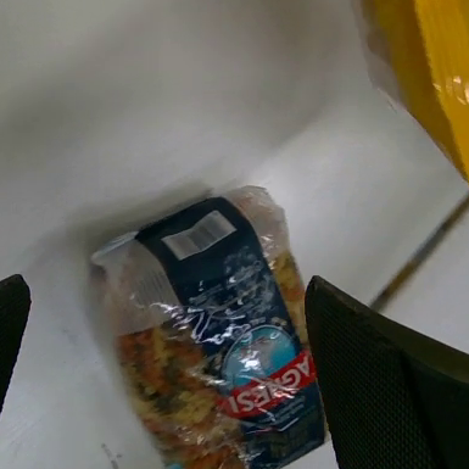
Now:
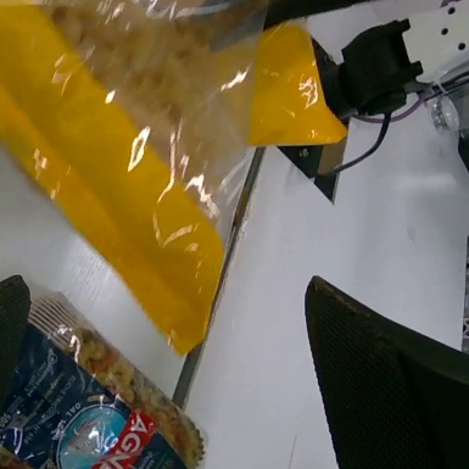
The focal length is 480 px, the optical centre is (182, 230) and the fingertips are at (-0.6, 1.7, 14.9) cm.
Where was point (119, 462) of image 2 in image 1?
[275, 390]
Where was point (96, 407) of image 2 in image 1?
[276, 329]
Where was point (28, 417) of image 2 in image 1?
[219, 307]
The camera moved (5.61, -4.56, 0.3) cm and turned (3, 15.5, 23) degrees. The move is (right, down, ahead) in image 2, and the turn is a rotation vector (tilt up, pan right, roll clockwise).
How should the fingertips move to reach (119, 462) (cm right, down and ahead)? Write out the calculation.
Same point in image 1: (275, 390)
Lens distortion: small
Corrected for the turn = (275, 390) rotated by (-3, -15.5, -23) degrees = (207, 389)
Disparity in x = 207 - 119 = 88 px
Pixels from centre = 207 - 182 = 25 px
Depth = (focal length * move right - pixels from centre * move ahead) / disparity = (480 * 5.61 - 25 * 0.3) / 88 = (2692.8 - 7.5) / 88 = 2685.3 / 88 = 30.5 cm
Right of the camera = (x - centre x) * depth / focal length = (119 - 182) * 30.5 / 480 = -4.0 cm
Down from the camera = (y - centre y) * depth / focal length = (462 - 230) * 30.5 / 480 = 14.7 cm
From the fingertips = (right, down, depth) - fingertips = (-4.0, 14.7, 30.5) - (-0.6, 1.7, 14.9) = (-3.4, 13.0, 15.6) cm
Between the fingers? no
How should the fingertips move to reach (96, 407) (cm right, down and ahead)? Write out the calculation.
Same point in image 1: (276, 329)
Lens distortion: small
Corrected for the turn = (276, 329) rotated by (-3, -15.5, -23) degrees = (184, 333)
Disparity in x = 184 - 96 = 88 px
Pixels from centre = 184 - 182 = 2 px
Depth = (focal length * move right - pixels from centre * move ahead) / disparity = (480 * 5.61 - 2 * 0.3) / 88 = (2692.8 - 0.6) / 88 = 2692.2 / 88 = 30.6 cm
Right of the camera = (x - centre x) * depth / focal length = (96 - 182) * 30.6 / 480 = -5.5 cm
Down from the camera = (y - centre y) * depth / focal length = (407 - 230) * 30.6 / 480 = 11.3 cm
From the fingertips = (right, down, depth) - fingertips = (-5.5, 11.3, 30.6) - (-0.6, 1.7, 14.9) = (-4.9, 9.6, 15.7) cm
Between the fingers? no
